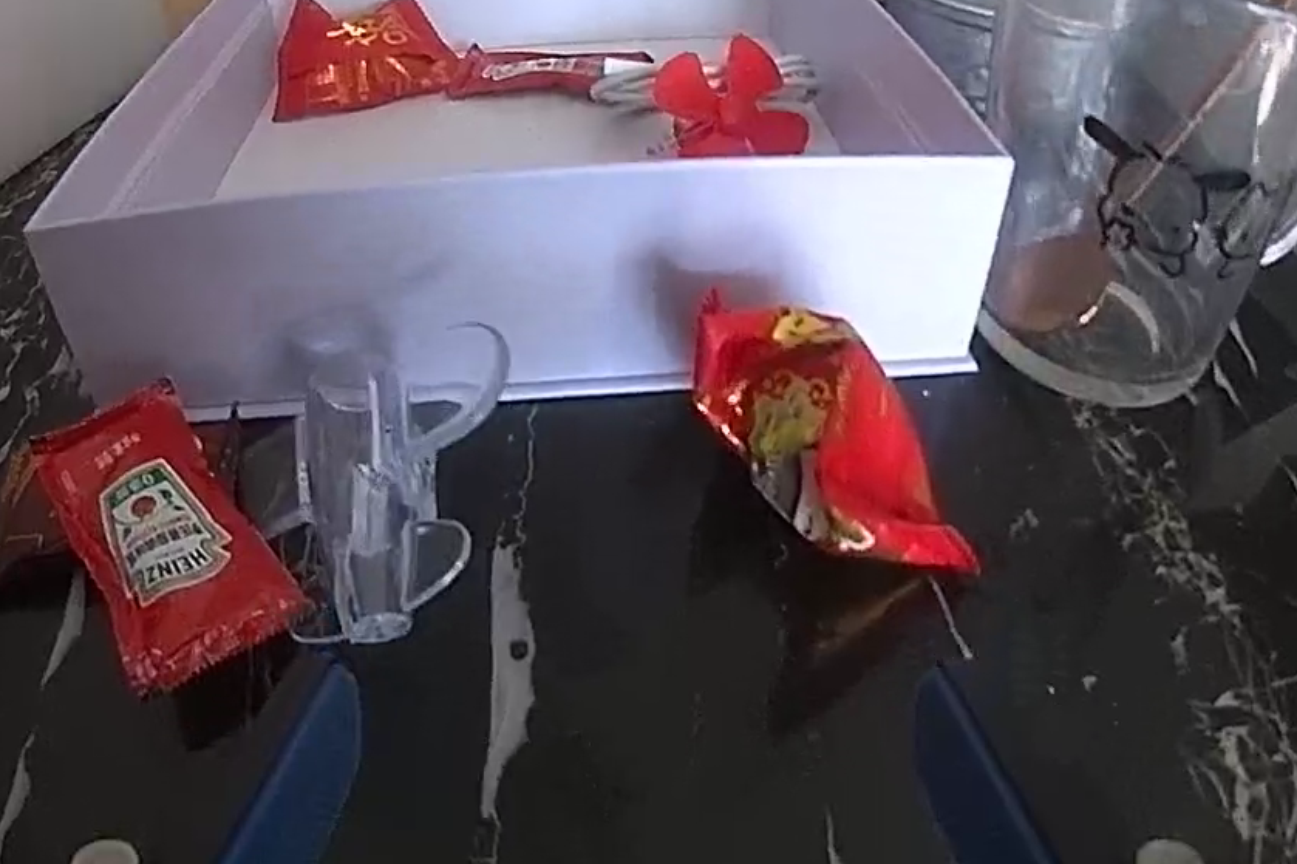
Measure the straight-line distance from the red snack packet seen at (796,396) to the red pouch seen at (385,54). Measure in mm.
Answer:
235 mm
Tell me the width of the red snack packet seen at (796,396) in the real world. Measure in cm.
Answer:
3 cm
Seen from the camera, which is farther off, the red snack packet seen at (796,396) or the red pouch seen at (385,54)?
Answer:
The red pouch
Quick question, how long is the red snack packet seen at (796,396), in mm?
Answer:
61 mm
